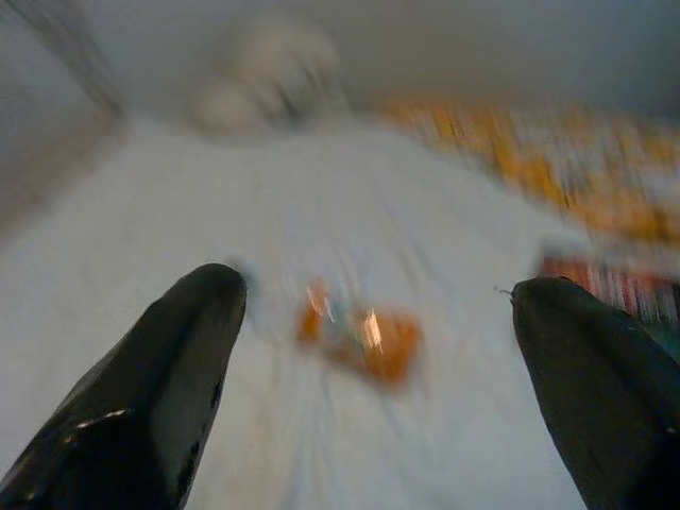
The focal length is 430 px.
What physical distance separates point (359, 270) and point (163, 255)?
20.2 cm

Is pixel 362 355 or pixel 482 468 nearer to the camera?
pixel 482 468

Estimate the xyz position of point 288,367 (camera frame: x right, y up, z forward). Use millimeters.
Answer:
(-40, -80, 315)

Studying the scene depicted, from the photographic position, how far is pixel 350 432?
0.899 feet

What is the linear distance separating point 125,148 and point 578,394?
843 millimetres

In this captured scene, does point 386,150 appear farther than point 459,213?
Yes

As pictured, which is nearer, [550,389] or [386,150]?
[550,389]

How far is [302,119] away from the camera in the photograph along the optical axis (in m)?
0.901

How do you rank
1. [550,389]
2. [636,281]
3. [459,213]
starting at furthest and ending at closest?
[459,213] → [636,281] → [550,389]

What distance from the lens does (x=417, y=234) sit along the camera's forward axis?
50.8cm

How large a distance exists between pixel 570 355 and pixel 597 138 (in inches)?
37.13

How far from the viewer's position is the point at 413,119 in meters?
0.930

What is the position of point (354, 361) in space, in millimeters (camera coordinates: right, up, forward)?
(8, -78, 323)

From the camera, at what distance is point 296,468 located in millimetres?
253

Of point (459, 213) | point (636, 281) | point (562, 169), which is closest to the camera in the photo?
point (636, 281)

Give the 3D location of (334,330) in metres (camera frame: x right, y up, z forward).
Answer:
(-0.008, -0.059, 0.349)

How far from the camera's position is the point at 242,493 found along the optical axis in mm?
239

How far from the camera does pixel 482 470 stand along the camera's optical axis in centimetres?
26.5

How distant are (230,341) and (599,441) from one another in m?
0.073

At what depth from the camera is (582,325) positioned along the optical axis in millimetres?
76

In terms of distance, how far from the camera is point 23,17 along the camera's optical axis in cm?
79.4

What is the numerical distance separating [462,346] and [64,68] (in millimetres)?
961

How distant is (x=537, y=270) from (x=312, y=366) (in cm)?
25.7
